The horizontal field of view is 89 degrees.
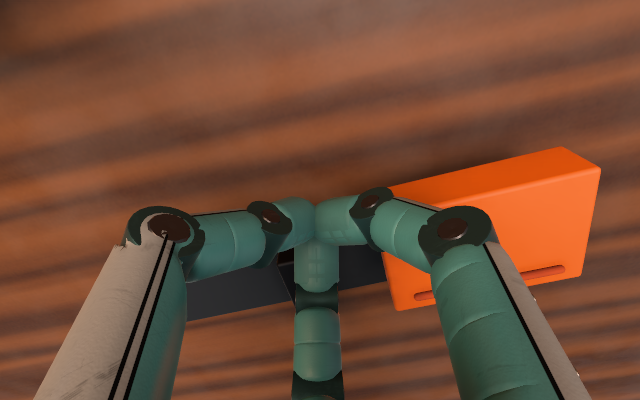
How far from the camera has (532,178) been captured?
0.132 m

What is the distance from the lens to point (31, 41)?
5.83 inches

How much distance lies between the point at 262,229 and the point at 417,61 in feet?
0.368

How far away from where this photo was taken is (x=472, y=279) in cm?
6.8

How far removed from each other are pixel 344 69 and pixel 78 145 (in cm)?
14.5

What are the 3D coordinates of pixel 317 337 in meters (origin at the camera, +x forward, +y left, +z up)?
(0.122, 0.001, -0.051)

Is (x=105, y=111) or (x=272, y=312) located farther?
(x=272, y=312)

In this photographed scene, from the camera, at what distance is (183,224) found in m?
0.083

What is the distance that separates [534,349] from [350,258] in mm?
149

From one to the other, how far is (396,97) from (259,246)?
0.352 feet

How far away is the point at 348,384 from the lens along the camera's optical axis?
0.291m

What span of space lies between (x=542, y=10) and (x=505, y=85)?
0.033m

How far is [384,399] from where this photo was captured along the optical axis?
11.98 inches

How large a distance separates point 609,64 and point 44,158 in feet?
0.961

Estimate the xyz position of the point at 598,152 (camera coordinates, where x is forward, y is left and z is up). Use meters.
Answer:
(0.181, -0.154, 0.026)

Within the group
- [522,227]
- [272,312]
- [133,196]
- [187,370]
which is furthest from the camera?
[187,370]

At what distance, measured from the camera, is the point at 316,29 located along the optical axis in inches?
5.81

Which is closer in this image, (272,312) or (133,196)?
(133,196)

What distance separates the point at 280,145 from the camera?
0.176 metres

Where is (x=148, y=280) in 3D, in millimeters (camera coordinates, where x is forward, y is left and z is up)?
(66, 35, -16)

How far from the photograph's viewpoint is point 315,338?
0.122 meters

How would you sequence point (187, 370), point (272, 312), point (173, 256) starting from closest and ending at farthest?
point (173, 256), point (272, 312), point (187, 370)

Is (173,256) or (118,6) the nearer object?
(173,256)
